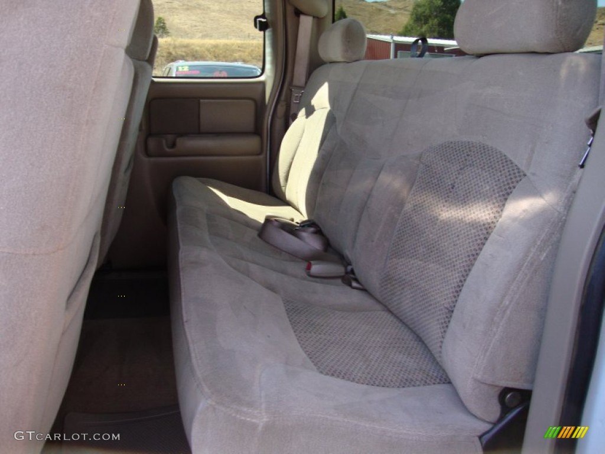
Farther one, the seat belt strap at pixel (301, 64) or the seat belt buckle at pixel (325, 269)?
seat belt strap

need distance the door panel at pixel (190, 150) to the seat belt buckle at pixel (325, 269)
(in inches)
35.6

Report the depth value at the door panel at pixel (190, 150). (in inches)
110.5

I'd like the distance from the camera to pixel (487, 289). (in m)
1.598

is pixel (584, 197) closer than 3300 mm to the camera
yes

